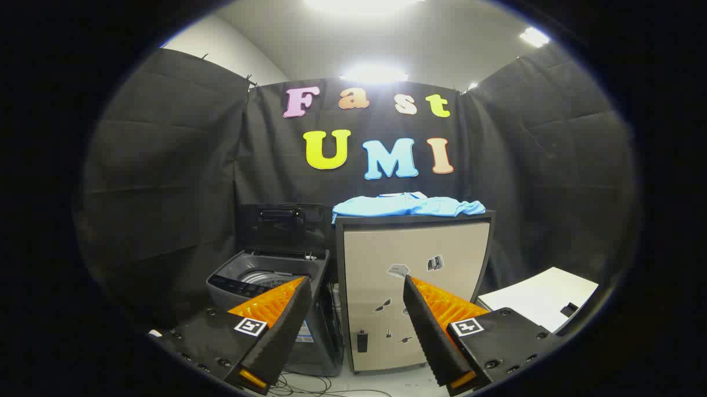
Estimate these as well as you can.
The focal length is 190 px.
At what distance from the camera does the light blue garment at (406,206) appear?
1. 26.0 inches 2. 44.8 inches 3. 15.1 inches
Answer: 3. 15.1 inches
Say which is nearer to the lens: the point at (387,136) or the grey top-loading washing machine at (273,280).
1. the grey top-loading washing machine at (273,280) 2. the point at (387,136)
Answer: 1. the grey top-loading washing machine at (273,280)
camera distance: the point at (301,271) less than the beige cabinet at (415,268)?
1. No 2. Yes
Answer: 1. No
Report the depth value at the point at (312,69).
1. 20.3 inches 2. 83.3 inches 3. 41.1 inches
Answer: 2. 83.3 inches
What's the as-the-crow-flies distance from the point at (359,300) to the grey top-loading washing machine at (273,280)?
1. 7.6 inches 2. 15.2 inches 3. 30.2 inches 4. 3.8 inches
Answer: 2. 15.2 inches
